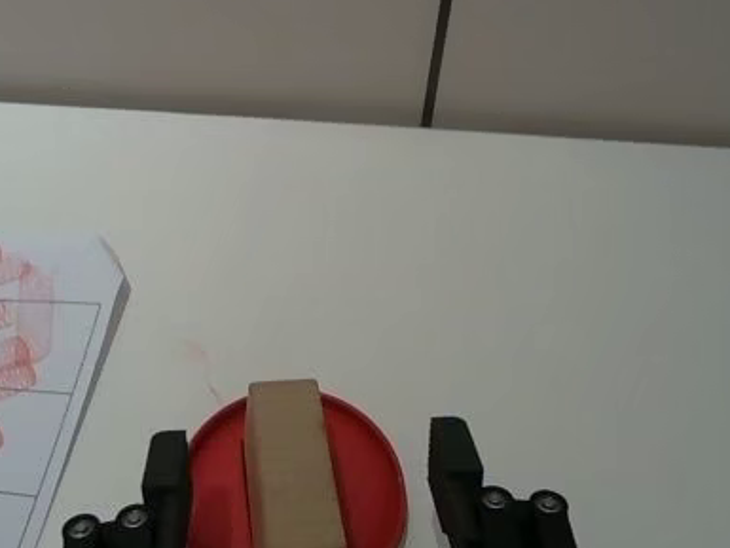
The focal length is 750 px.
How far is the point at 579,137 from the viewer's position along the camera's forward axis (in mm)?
335

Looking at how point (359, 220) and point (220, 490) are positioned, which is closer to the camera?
point (220, 490)

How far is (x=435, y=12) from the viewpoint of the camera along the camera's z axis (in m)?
0.290

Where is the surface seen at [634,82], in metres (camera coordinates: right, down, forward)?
(0.108, -0.078, 0.312)

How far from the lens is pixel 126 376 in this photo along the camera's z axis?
238 millimetres

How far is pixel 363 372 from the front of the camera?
0.812 feet

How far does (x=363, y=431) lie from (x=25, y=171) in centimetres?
17.6

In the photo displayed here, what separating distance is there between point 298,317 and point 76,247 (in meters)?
0.087

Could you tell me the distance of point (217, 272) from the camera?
0.267 metres

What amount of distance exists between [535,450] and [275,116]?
0.592ft

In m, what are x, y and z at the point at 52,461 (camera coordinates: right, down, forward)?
(-0.094, 0.057, 0.217)

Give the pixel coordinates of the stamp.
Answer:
(294, 484)

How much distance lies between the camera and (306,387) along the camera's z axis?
0.616 ft

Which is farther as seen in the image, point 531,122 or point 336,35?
point 531,122

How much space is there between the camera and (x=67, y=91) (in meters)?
0.322

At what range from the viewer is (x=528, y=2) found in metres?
0.286

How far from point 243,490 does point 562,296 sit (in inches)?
5.27
